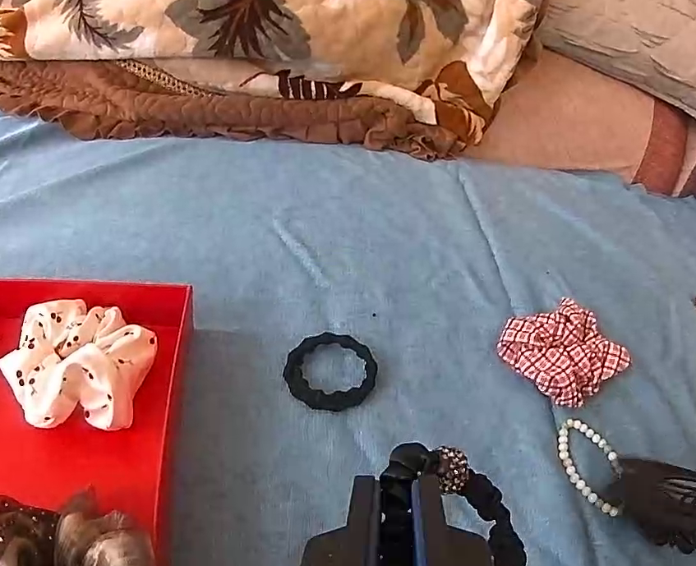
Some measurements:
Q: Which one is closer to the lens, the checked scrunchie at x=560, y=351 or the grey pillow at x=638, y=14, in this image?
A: checked scrunchie
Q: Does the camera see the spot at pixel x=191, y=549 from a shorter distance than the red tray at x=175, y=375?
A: Yes
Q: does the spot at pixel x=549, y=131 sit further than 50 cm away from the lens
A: Yes
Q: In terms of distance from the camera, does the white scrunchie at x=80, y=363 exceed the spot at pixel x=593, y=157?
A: No
